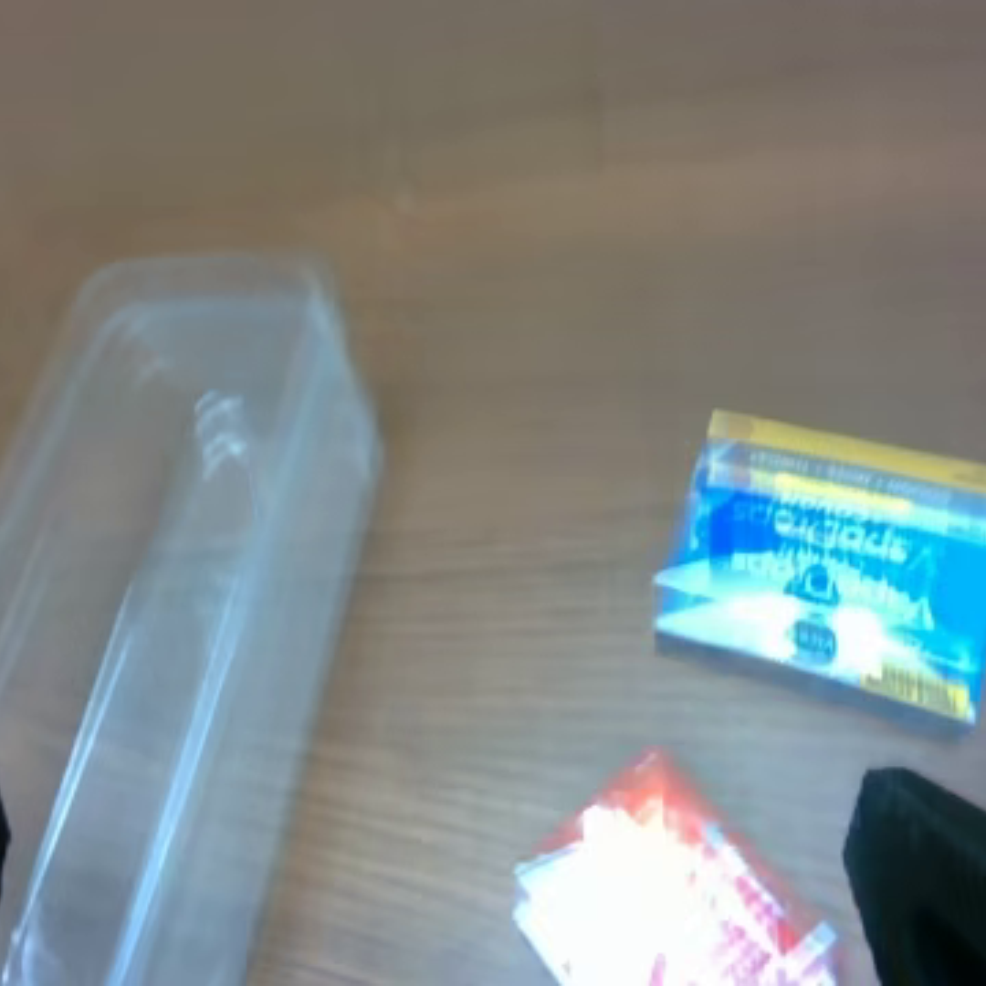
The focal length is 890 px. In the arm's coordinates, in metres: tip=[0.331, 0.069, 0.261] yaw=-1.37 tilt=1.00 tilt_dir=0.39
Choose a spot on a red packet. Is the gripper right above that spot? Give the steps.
Red packet: pixel (650, 907)
Going straight down, the gripper lands at: (612, 956)
Gap right in the picture ≈ 0.013 m
Gap up in the picture ≈ 0.015 m
Picture right, in the arm's axes = (cos(yaw), sin(yaw)) = (cos(-1.37), sin(-1.37)) = (0.199, -0.980)
Picture up, in the arm's axes = (-sin(yaw), cos(yaw)) = (0.980, 0.199)
Move = gap right · picture right + gap up · picture up = 0.013 · (0.199, -0.980) + 0.015 · (0.980, 0.199) = (0.017, -0.010) m
Target = tip + move = (0.331, 0.069) + (0.017, -0.010) = (0.348, 0.059) m
Length of the move = √(0.017² + (-0.010)²) = 0.01972 m
Lined up (within 0.02 m)? 0.01972 < 0.02, so yes
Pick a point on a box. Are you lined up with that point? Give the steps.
Box: pixel (833, 576)
Going straight down, the gripper lands at: (612, 956)
Gap right in the picture ≈ 0.094 m
Gap up in the picture ≈ 0.125 m
Picture right, in the arm's axes = (cos(yaw), sin(yaw)) = (cos(-1.37), sin(-1.37)) = (0.199, -0.980)
Picture up, in the arm's axes = (-sin(yaw), cos(yaw)) = (0.980, 0.199)
Move = gap right · picture right + gap up · picture up = 0.094 · (0.199, -0.980) + 0.125 · (0.980, 0.199) = (0.141, -0.067) m
Target = tip + move = (0.331, 0.069) + (0.141, -0.067) = (0.472, 0.002) m
Length of the move = √(0.141² + (-0.067)²) = 0.156 m
Lined up (within 0.02 m)? 0.156 ≥ 0.02, so no
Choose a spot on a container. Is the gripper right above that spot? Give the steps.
Container: pixel (121, 669)
Going straight down, the gripper lands at: (612, 956)
Gap right in the picture ≈ -0.227 m
Gap up in the picture ≈ 0.129 m
Picture right, in the arm's axes = (cos(yaw), sin(yaw)) = (cos(-1.37), sin(-1.37)) = (0.199, -0.980)
Picture up, in the arm's axes = (-sin(yaw), cos(yaw)) = (0.980, 0.199)
Move = gap right · picture right + gap up · picture up = -0.227 · (0.199, -0.980) + 0.129 · (0.980, 0.199) = (0.081, 0.248) m
Target = tip + move = (0.331, 0.069) + (0.081, 0.248) = (0.412, 0.317) m
Length of the move = √(0.081² + 0.248²) = 0.261 m
Lined up (within 0.02 m)? 0.261 ≥ 0.02, so no
